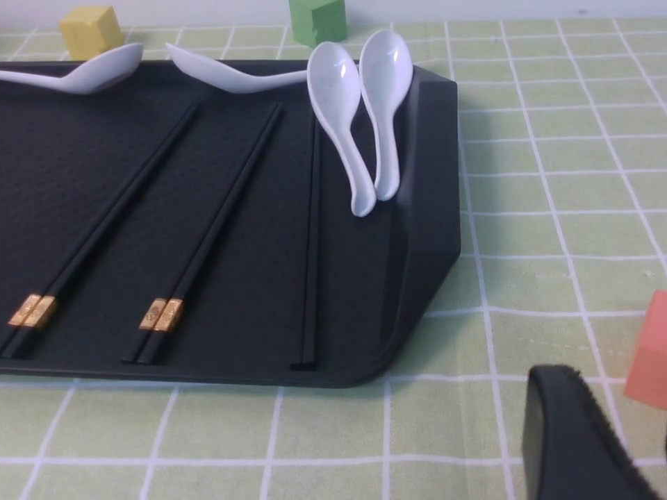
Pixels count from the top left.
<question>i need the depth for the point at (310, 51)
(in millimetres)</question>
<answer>553</answer>
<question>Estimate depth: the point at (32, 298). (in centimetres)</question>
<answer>33.9</answer>
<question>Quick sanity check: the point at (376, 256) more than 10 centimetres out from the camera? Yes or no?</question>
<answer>yes</answer>
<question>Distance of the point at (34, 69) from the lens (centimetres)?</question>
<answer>53.5</answer>
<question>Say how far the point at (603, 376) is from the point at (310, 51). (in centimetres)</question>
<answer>38.5</answer>
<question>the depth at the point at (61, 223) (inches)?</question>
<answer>15.4</answer>
